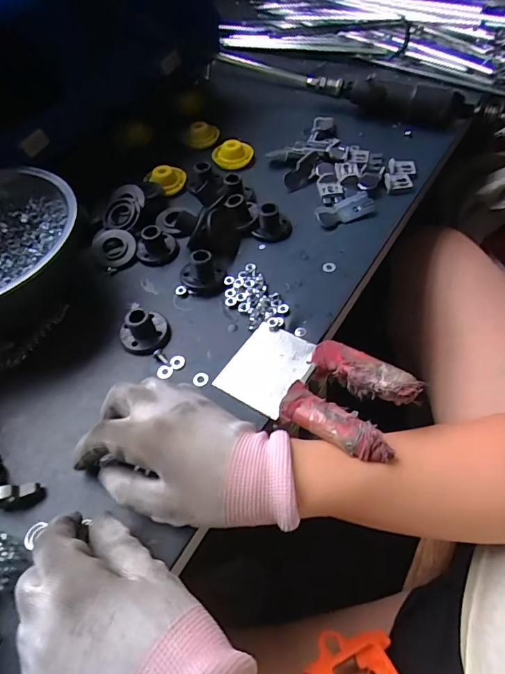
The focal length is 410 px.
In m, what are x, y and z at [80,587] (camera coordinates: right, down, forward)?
(-0.081, 0.118, 0.192)

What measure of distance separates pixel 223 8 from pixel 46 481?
858 mm

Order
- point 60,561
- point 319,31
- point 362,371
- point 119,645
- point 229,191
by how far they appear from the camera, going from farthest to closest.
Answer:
point 319,31 → point 229,191 → point 362,371 → point 60,561 → point 119,645

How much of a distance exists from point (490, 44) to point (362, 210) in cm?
34.9

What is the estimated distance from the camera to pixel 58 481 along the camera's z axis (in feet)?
0.954

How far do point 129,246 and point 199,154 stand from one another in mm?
177

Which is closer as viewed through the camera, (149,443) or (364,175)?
(149,443)

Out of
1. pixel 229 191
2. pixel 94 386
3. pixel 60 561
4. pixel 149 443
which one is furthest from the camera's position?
pixel 229 191

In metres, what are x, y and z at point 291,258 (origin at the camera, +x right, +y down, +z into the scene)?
(0.038, -0.077, 0.404)

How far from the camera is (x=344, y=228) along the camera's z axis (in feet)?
1.413

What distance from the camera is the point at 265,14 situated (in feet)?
2.400

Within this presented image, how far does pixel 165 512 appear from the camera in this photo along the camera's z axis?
9.71 inches

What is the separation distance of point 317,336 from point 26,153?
1.253 ft

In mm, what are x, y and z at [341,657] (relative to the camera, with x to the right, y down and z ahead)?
(65, 235, 300)

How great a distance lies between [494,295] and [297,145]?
298 mm

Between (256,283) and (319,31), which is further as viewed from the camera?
(319,31)

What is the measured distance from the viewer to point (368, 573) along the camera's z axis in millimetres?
387

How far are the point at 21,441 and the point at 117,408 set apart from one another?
0.099 m

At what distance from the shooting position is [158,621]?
0.190 metres

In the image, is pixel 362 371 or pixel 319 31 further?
pixel 319 31

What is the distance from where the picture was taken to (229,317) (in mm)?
372

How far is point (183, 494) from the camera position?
0.781ft

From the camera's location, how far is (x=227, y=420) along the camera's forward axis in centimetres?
27.1
